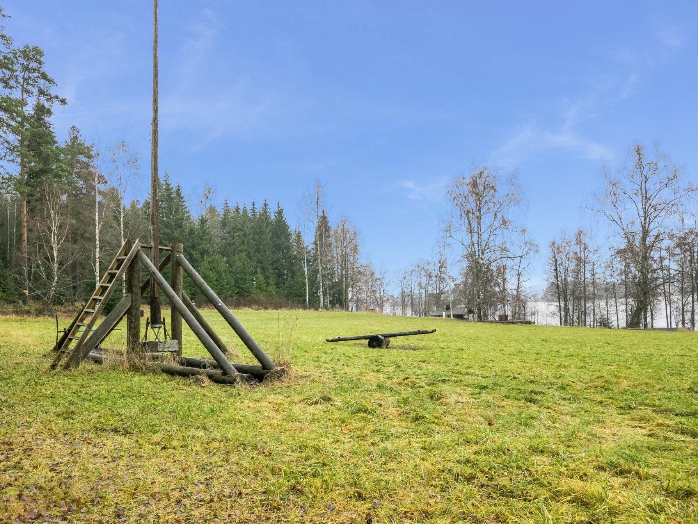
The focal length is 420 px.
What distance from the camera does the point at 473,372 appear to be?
7628mm

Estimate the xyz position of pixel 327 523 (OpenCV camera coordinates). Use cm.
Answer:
(-13, 155, 244)

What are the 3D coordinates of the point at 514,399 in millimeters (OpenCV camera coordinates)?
(2190, 1819, 5514)

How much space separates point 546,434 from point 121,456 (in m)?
3.77

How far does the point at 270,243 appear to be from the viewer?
2123 inches

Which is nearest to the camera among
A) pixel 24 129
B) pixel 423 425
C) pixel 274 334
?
pixel 423 425

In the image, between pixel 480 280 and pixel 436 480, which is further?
pixel 480 280

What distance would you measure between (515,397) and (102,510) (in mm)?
4843

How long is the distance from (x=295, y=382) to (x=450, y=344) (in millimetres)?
7366

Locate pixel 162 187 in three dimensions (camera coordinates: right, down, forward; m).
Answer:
(-20.91, -8.29, 47.03)

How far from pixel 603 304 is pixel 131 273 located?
3043 inches

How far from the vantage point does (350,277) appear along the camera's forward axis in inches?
2001

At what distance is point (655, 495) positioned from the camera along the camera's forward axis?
271cm

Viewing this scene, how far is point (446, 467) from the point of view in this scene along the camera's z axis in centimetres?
316

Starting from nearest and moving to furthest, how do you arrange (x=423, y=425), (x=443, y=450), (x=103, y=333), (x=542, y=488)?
(x=542, y=488)
(x=443, y=450)
(x=423, y=425)
(x=103, y=333)

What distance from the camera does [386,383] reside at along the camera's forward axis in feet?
21.4

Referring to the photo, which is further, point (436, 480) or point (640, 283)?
point (640, 283)

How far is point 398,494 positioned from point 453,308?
51.3m

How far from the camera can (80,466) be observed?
3242 mm

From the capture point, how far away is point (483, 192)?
30.3 m

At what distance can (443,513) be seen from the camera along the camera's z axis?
2.54 meters

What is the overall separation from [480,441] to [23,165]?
32896 mm

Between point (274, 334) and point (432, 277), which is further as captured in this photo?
point (432, 277)
